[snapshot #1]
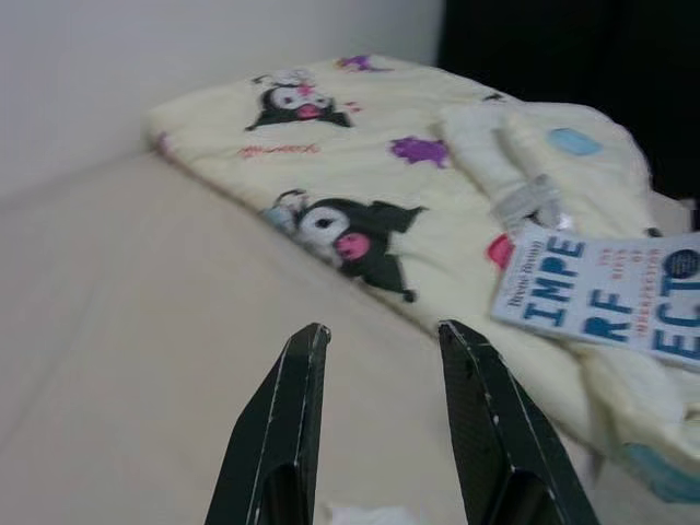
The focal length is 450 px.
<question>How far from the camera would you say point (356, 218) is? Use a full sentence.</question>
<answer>Point (356, 218) lies at roughly 25.5 inches from the camera.</answer>
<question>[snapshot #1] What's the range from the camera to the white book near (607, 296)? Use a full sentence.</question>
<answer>The camera sees the white book near (607, 296) at a depth of 20.0 inches.</answer>
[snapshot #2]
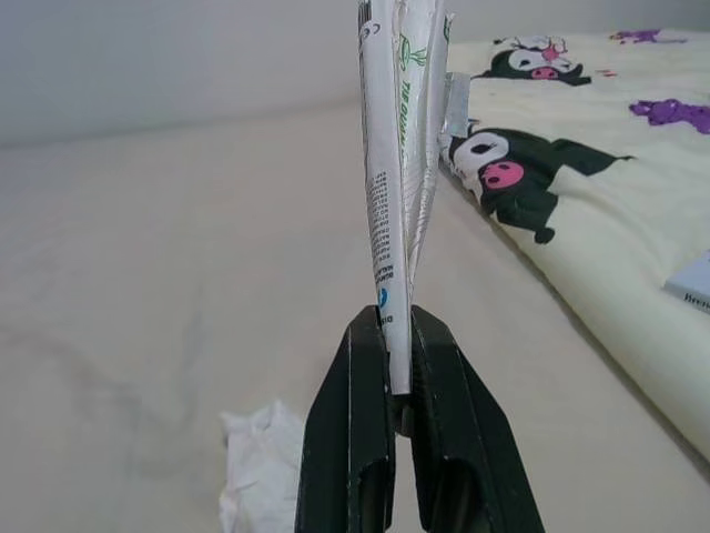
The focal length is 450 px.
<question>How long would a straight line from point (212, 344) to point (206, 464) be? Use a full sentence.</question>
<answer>Point (212, 344) and point (206, 464) sit about 4.1 inches from each other.</answer>
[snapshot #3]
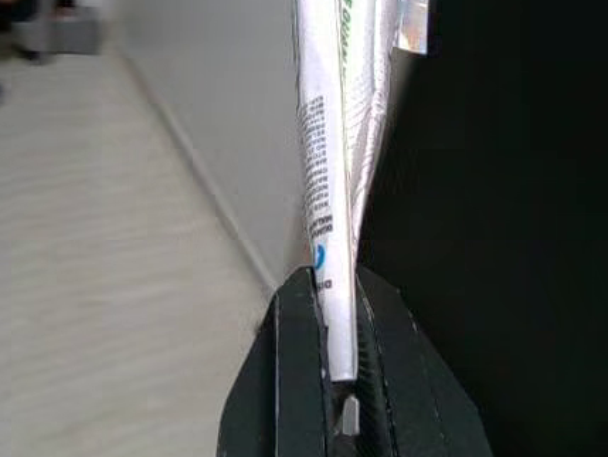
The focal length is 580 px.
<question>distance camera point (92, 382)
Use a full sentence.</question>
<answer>From the lens, point (92, 382) is about 38.0 inches away.</answer>
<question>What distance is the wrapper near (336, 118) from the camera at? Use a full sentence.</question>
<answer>Relative to the camera, the wrapper near (336, 118) sits at a depth of 4.0 inches.</answer>
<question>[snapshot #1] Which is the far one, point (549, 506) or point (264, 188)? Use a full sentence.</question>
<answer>Seen from the camera, of point (549, 506) and point (264, 188) the further one is point (264, 188).</answer>
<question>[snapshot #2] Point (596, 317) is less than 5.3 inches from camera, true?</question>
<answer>no</answer>
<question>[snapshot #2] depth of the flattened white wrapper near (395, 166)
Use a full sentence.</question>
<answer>Looking through the camera, the flattened white wrapper near (395, 166) is about 4.5 inches away.</answer>
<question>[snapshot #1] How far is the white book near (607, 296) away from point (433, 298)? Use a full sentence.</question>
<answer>The distance separating the white book near (607, 296) and point (433, 298) is roughly 7.8 inches.</answer>
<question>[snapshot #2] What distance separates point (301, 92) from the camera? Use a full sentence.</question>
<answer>From where the picture was taken, point (301, 92) is about 34.7 inches away.</answer>
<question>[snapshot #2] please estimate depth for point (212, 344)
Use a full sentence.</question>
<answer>In camera coordinates, point (212, 344) has a depth of 13.6 inches.</answer>
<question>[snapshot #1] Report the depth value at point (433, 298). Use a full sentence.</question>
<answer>Point (433, 298) has a depth from the camera of 22.0 inches.</answer>
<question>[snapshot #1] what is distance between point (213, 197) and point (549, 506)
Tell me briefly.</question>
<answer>Straight-line distance, point (213, 197) to point (549, 506): 30.4 inches.</answer>
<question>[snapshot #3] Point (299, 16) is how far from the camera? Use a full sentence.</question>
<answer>The depth of point (299, 16) is 4.3 inches.</answer>
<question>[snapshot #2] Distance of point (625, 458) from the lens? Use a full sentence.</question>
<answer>In camera coordinates, point (625, 458) has a depth of 10.0 inches.</answer>
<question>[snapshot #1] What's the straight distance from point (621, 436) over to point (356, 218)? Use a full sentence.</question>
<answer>The actual distance between point (621, 436) and point (356, 218) is close to 16.2 inches.</answer>
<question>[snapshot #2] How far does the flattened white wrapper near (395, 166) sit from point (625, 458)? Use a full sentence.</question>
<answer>The Euclidean distance from point (625, 458) to the flattened white wrapper near (395, 166) measures 9.6 inches.</answer>
